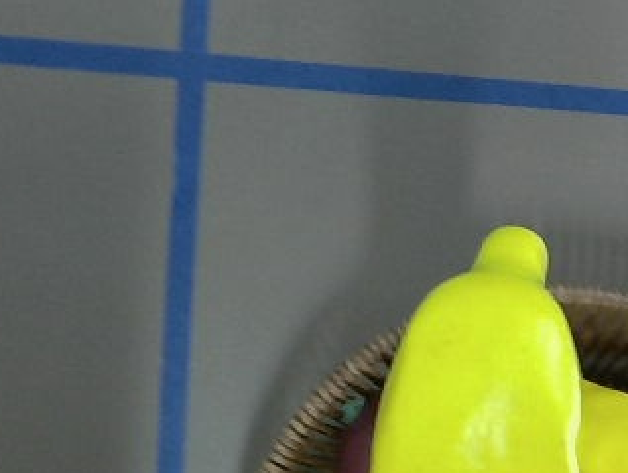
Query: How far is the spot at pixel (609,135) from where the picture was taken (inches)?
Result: About 13.6 in.
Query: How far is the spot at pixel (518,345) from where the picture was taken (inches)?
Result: About 5.7 in.
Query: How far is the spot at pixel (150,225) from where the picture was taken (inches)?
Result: About 13.9 in.
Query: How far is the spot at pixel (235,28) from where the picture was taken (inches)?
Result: About 13.8 in.
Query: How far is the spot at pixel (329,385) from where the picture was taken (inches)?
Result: About 12.6 in.
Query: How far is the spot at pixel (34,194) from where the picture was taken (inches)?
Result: About 14.0 in.
